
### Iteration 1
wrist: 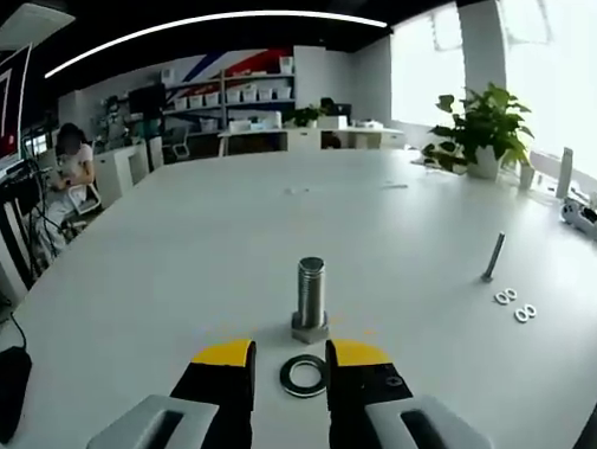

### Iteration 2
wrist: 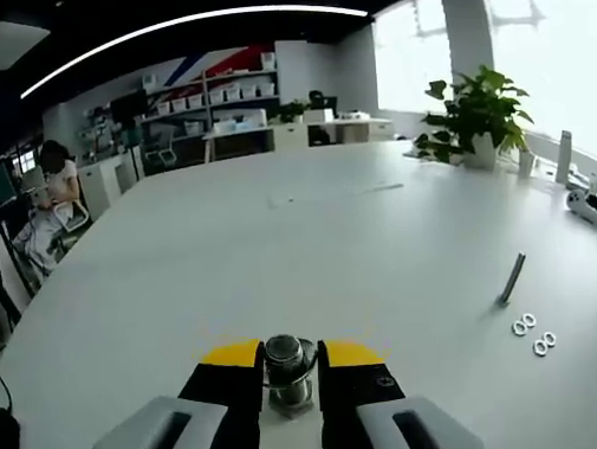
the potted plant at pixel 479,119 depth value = 21.7 inches
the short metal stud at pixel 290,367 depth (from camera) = 4.1 inches

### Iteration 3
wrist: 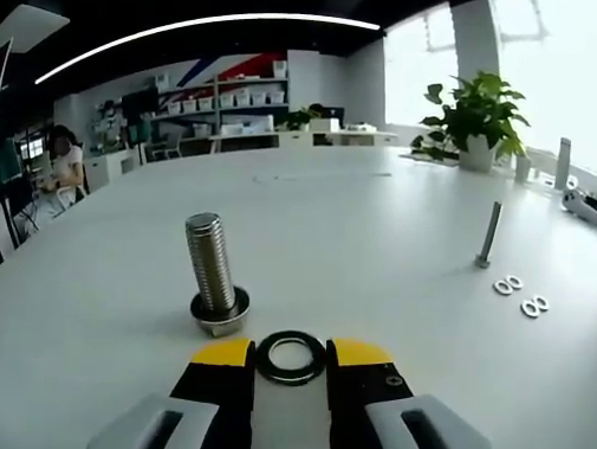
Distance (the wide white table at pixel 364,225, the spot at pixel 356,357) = 7.9 inches

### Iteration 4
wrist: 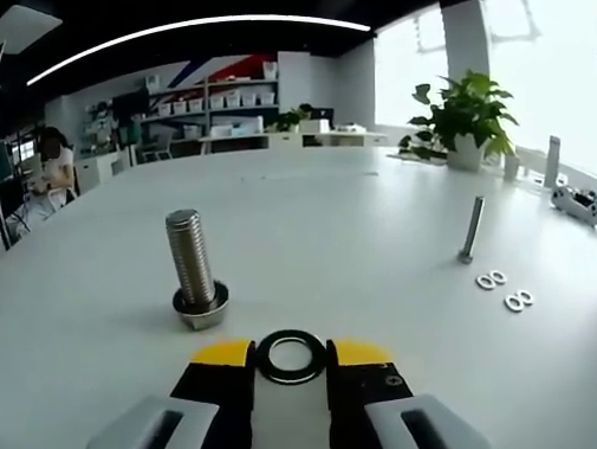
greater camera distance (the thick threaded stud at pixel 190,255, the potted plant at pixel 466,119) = The potted plant

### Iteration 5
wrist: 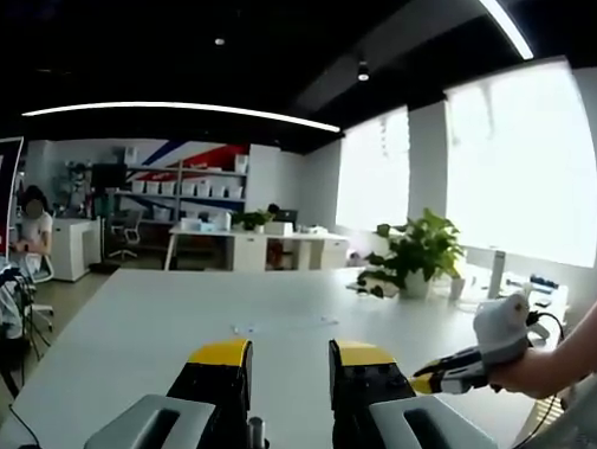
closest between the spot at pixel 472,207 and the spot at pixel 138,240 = The spot at pixel 472,207
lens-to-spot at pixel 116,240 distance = 140.6 inches
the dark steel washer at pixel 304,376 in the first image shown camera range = 5.9 inches
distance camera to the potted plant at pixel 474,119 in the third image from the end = 22.2 inches

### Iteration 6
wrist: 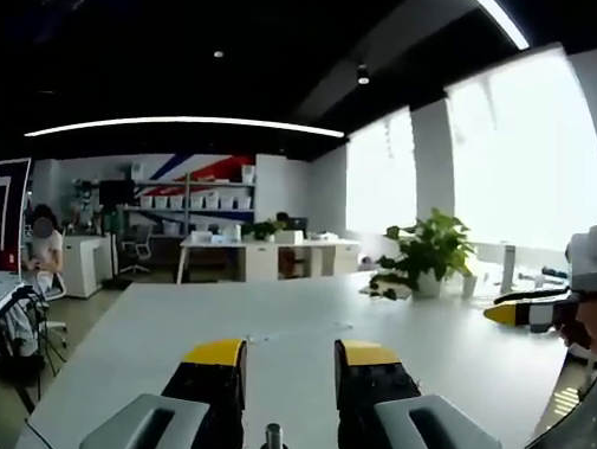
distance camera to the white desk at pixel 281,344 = 21.3 inches
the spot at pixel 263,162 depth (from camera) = 194.6 inches
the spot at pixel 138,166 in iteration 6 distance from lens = 159.3 inches
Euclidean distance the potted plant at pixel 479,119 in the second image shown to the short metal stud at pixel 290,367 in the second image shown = 31.6 inches
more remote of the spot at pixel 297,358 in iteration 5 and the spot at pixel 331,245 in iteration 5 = The spot at pixel 331,245 in iteration 5
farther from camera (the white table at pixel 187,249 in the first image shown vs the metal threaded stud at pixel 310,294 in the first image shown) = The white table
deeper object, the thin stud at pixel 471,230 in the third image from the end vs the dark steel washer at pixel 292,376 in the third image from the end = The thin stud
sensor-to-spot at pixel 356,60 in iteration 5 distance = 113.0 inches
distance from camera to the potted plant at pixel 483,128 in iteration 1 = 23.3 inches
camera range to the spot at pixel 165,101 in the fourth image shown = 188.2 inches
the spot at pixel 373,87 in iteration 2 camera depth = 166.1 inches
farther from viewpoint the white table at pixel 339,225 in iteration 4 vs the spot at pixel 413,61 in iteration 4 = The spot at pixel 413,61 in iteration 4
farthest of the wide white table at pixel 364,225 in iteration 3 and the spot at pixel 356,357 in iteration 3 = The wide white table at pixel 364,225 in iteration 3
